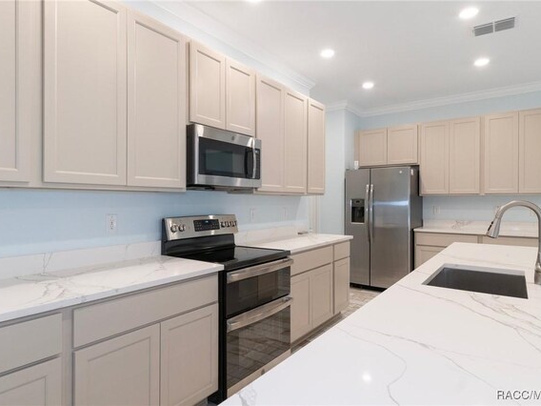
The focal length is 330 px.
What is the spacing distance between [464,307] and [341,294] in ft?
8.04

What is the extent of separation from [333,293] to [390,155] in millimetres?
2571

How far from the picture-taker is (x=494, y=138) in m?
4.28

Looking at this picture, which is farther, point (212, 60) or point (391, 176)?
point (391, 176)

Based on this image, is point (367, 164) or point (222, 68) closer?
point (222, 68)

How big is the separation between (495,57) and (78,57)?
12.7 feet

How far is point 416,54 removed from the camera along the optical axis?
3.42 meters

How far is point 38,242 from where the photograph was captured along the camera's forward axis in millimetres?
1738

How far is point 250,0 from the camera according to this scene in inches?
97.3

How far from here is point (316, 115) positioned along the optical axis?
3710mm

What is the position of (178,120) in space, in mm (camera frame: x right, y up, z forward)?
(-603, 540, 2155)

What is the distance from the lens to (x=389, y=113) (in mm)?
5368

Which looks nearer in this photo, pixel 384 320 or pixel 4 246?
pixel 384 320

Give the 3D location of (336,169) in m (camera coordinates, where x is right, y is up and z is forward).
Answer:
(1.01, 0.52, 5.11)

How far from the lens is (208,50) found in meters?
2.37

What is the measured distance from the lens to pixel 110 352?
1.48 meters

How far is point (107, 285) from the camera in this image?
5.00 ft

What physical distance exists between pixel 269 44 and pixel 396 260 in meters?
3.15

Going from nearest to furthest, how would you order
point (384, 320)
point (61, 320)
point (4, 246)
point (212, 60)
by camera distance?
point (384, 320) → point (61, 320) → point (4, 246) → point (212, 60)

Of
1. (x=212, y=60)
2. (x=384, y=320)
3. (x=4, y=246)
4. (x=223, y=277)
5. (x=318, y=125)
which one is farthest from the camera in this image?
(x=318, y=125)

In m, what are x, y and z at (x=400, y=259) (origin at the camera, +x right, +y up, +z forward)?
(1.74, -0.76, 4.48)

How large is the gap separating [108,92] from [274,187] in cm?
165

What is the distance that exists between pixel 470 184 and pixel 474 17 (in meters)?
2.33
